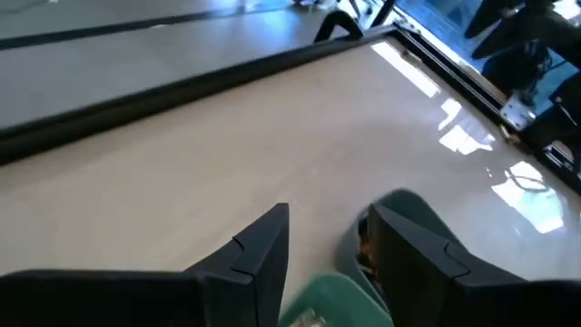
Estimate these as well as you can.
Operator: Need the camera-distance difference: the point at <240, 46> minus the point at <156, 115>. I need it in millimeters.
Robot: 1538mm.
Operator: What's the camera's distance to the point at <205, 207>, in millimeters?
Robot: 274mm.
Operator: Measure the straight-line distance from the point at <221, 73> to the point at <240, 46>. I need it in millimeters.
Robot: 1637mm.
